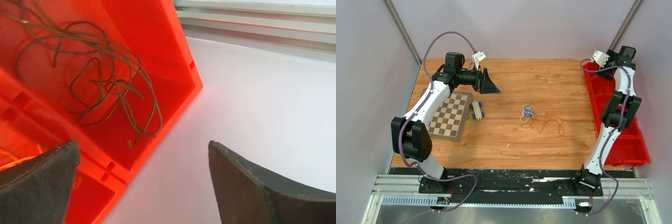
- Is the red bin @ (164, 35) on the left or right of the gripper as seen in the photo?
= right
- Need depth of the red bin @ (164, 35) from the camera. (Unit: inches)
= 7.6
